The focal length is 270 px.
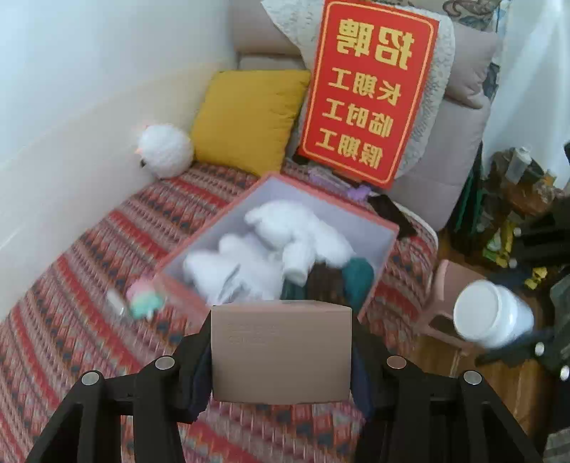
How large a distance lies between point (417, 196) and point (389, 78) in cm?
35.9

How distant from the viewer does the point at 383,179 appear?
0.69m

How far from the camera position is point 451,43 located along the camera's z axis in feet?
1.31

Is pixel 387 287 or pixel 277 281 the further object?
pixel 387 287

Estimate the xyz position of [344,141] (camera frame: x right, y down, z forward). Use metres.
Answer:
(0.166, -0.273, 0.697)

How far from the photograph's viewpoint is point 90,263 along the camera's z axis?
515 millimetres

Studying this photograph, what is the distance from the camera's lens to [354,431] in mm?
329

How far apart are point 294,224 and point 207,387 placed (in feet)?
1.34

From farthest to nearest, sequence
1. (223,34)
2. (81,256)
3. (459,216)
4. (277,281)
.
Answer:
(459,216), (223,34), (81,256), (277,281)

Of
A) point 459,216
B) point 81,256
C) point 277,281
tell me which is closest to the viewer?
point 277,281

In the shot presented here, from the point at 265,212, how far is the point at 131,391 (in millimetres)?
439

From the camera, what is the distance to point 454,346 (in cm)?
79.0

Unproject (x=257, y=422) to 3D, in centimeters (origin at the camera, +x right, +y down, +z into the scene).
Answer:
(-4.3, 28.0, 33.7)

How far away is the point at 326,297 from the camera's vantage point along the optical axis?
415mm

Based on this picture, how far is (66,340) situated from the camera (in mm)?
378

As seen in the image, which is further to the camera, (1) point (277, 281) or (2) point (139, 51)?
(2) point (139, 51)

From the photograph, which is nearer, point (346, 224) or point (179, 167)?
point (346, 224)

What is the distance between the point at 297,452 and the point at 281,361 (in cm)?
36.3

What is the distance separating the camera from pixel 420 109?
55.1cm

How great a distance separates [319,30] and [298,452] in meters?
0.91

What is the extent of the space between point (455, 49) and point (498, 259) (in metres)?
0.99

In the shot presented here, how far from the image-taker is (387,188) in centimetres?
69.8

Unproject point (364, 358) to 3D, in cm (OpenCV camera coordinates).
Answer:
(2.4, 3.5, 7.1)
